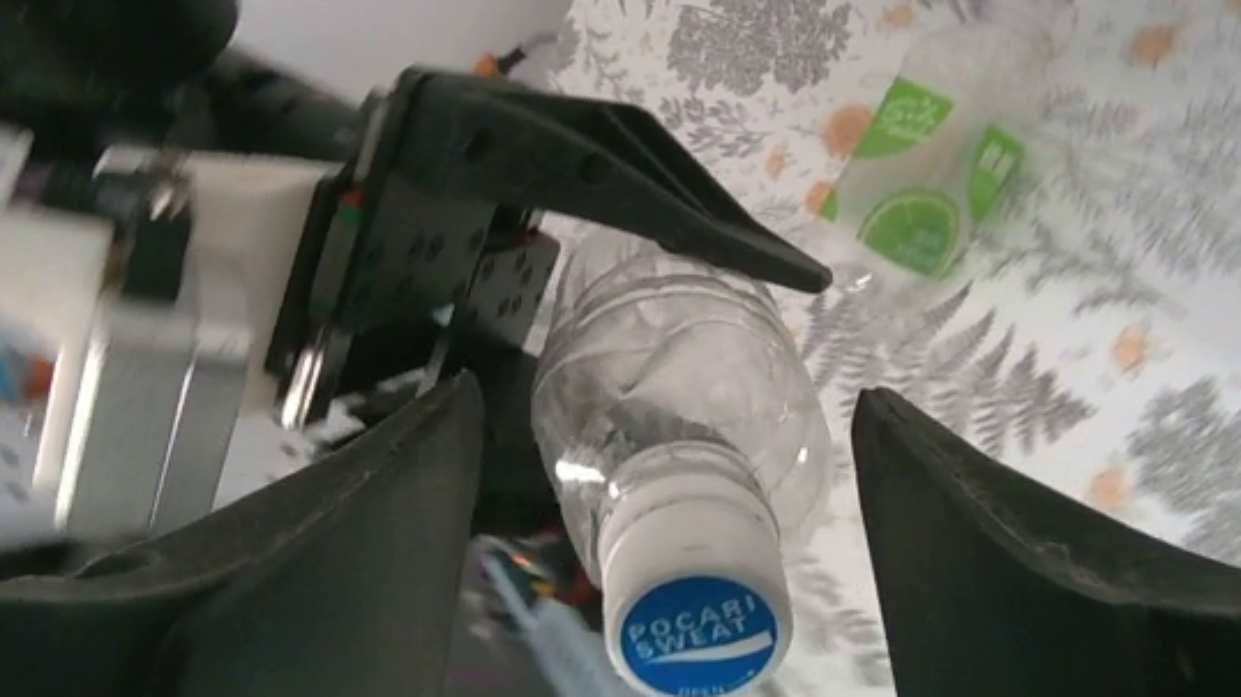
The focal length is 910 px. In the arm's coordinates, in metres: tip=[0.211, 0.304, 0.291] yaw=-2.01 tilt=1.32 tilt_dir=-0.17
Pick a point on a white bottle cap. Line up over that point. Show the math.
White bottle cap: at (697, 598)
Where the gripper would land: (1223, 514)
Gap right in the picture ≈ 0.006 m, ignoring height (the point only appears left of the landing spot because of the viewpoint)
Gap up in the picture ≈ -0.031 m
Picture right, in the arm's axes = (cos(yaw), sin(yaw)) = (cos(-2.01), sin(-2.01)) = (-0.425, -0.905)
Picture up, in the arm's axes = (-sin(yaw), cos(yaw)) = (0.905, -0.425)
Move = gap right × picture right + gap up × picture up = 0.006 × (-0.425, -0.905) + (-0.031) × (0.905, -0.425) = (-0.031, 0.008) m
New position = tip + move = (0.211, 0.304) + (-0.031, 0.008) = (0.180, 0.312) m
Distance to move = √((-0.031)² + 0.008²) = 0.032 m
Lined up before moving (within 0.02 m)? 0.032 ≥ 0.02, so no
